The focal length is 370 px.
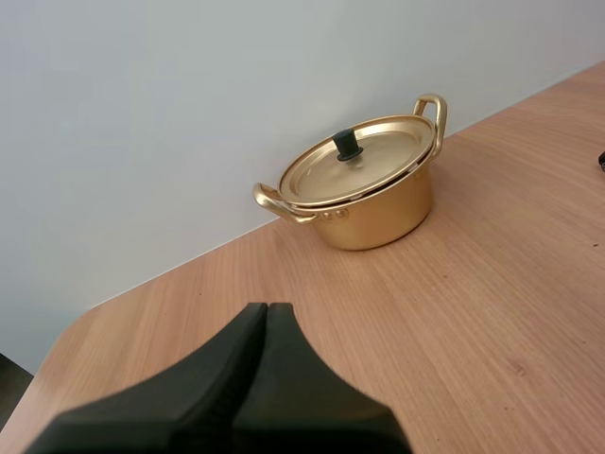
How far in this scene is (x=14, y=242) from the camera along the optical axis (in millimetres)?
459

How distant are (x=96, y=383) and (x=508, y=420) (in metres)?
0.378

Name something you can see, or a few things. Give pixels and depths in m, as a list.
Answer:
- pot (368, 184): 0.314 m

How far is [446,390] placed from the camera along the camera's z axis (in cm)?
22.3

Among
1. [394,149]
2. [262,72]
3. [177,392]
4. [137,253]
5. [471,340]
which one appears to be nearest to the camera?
[177,392]

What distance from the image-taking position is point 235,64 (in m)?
0.409

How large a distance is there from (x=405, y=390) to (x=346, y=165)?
0.694 feet

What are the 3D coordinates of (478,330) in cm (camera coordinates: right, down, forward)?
(11.4, 7.0, 24.6)

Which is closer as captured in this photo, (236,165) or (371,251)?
(371,251)

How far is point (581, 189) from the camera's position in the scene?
1.021 feet

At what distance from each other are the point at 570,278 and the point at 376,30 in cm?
32.7

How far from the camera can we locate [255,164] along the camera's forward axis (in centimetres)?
46.9

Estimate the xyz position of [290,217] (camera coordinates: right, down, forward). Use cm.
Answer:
(-1.8, -0.9, 35.4)

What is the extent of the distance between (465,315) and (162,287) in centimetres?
38.3

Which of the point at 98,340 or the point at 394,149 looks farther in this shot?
the point at 98,340

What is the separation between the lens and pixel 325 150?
1.365 ft

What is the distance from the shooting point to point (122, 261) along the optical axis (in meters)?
0.499

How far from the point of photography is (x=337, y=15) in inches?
15.91
